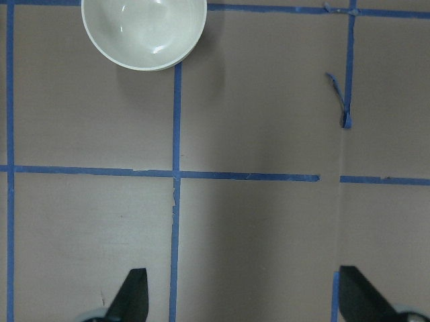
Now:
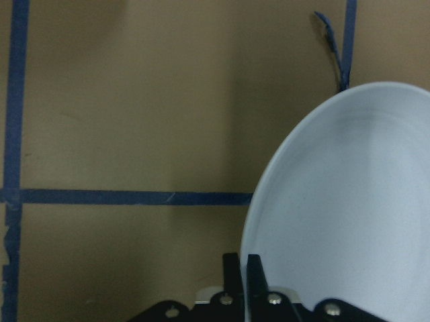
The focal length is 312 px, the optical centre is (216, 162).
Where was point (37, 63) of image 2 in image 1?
[187, 113]
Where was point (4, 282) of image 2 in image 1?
[173, 214]
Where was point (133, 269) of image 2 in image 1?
[230, 211]
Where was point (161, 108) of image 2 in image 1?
[243, 130]
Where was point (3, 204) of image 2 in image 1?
[172, 178]
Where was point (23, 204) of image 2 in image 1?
[181, 178]
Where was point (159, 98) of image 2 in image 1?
[242, 126]
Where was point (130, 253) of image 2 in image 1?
[229, 203]
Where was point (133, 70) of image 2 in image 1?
[229, 113]
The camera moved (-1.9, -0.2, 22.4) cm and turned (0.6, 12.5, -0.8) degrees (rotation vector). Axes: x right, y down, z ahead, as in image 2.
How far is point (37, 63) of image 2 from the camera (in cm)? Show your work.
Same point in image 1: (187, 113)
Lens distortion: small
With the camera's turn undone = (187, 113) rotated by (-0.6, -12.5, 0.8) degrees = (117, 113)
Parallax in x = 117 − 37 = 80 px
Pixels from centre = 117 − 216 = -99 px
Depth = (focal length × move right − pixels from centre × move ahead) / parallax = (312 × (-1.9) − (-99) × 22.4) / 80 = (-592.8 − (-2217.6)) / 80 = 1624.8 / 80 = 20.3 cm
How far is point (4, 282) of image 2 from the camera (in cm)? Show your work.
Same point in image 1: (173, 214)
Lens distortion: small
With the camera's turn undone = (173, 214) rotated by (-0.6, -12.5, 0.8) degrees = (99, 219)
Parallax in x = 99 − 4 = 95 px
Pixels from centre = 99 − 216 = -117 px
Depth = (focal length × move right − pixels from centre × move ahead) / parallax = (312 × (-1.9) − (-117) × 22.4) / 95 = (-592.8 − (-2620.8)) / 95 = 2028 / 95 = 21.3 cm
